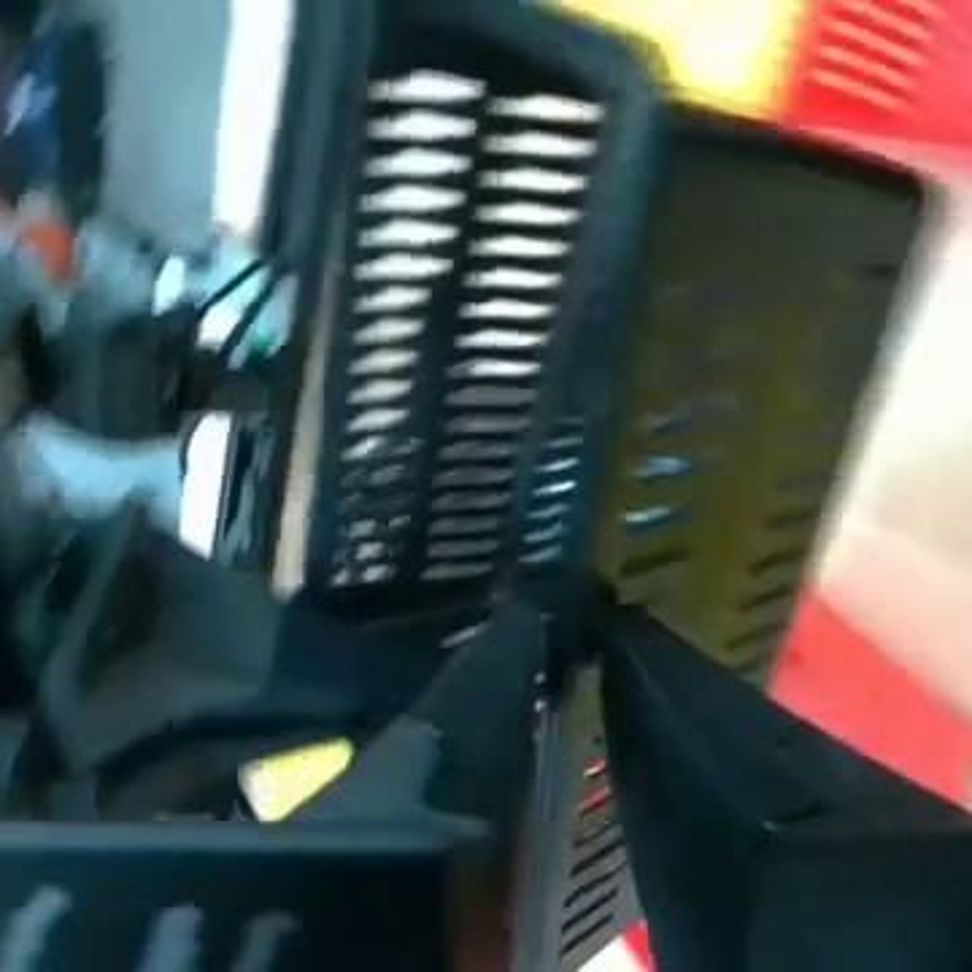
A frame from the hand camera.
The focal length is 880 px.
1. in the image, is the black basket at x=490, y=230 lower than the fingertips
No.
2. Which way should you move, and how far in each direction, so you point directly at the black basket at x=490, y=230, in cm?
Needs 0.9 cm left and 4.4 cm up to point at the black basket at x=490, y=230.
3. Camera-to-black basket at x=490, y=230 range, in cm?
That's 16.2 cm.
